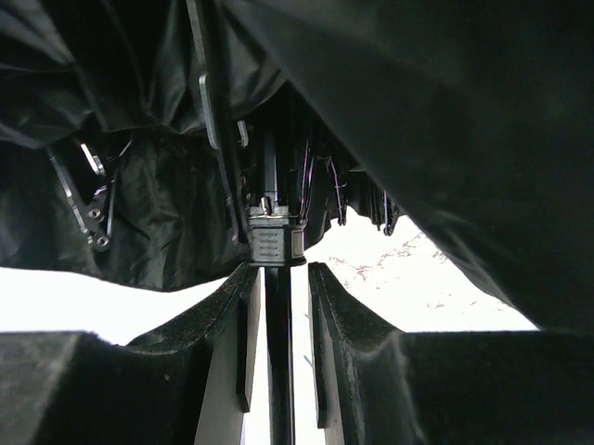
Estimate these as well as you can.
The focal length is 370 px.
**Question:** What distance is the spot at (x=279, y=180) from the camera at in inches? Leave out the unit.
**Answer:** 4.9

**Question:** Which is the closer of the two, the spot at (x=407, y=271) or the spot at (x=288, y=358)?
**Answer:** spot at (x=288, y=358)

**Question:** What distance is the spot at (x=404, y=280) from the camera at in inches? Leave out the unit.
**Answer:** 21.5

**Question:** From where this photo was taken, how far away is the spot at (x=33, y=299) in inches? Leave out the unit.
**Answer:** 25.2

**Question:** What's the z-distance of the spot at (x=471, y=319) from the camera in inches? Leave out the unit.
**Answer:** 18.0

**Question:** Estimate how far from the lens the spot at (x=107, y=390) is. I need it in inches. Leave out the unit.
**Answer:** 1.6

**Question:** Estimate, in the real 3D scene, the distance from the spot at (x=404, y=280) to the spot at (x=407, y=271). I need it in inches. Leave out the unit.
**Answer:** 0.6

